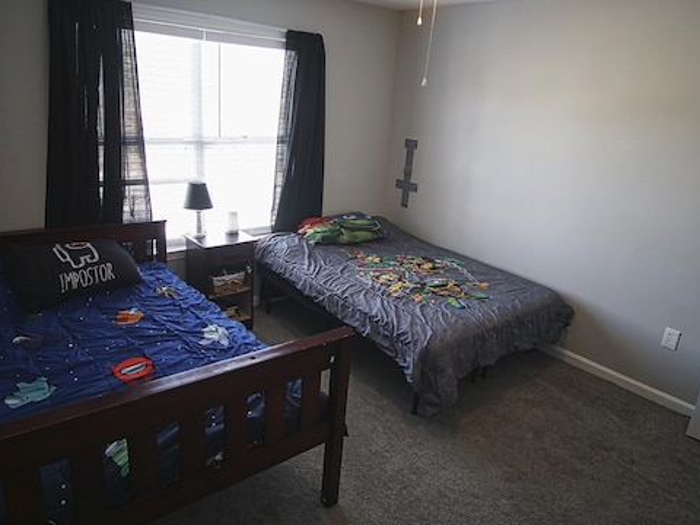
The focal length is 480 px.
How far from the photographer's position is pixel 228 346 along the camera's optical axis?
2040 mm

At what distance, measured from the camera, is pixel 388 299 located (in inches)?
108

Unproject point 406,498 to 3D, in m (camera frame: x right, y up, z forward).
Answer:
(0.23, -0.99, 2.01)

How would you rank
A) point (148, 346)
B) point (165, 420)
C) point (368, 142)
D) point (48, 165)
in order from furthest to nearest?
point (368, 142) > point (48, 165) > point (148, 346) > point (165, 420)

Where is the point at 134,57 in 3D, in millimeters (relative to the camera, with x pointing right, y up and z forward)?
(-1221, 1163, 2717)

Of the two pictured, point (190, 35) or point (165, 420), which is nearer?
point (165, 420)

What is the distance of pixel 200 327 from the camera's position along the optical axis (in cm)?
219

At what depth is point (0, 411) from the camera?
154 centimetres

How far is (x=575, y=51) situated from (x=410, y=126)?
4.57 feet

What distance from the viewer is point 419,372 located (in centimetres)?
238

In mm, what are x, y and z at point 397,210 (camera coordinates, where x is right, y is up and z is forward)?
(418, 457, 4249)

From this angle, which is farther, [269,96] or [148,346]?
[269,96]

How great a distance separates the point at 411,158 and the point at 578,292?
1.71 meters

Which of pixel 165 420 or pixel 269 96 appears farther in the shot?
pixel 269 96

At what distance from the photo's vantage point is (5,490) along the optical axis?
1147 mm

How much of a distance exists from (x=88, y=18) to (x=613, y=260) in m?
3.26

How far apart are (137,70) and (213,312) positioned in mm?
1529

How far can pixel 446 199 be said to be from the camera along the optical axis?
3808mm

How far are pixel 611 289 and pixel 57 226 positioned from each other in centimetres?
327

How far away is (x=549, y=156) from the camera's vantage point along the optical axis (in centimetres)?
312

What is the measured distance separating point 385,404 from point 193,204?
1.70 meters

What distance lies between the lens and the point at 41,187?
2642 millimetres

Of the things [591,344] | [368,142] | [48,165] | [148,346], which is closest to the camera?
[148,346]
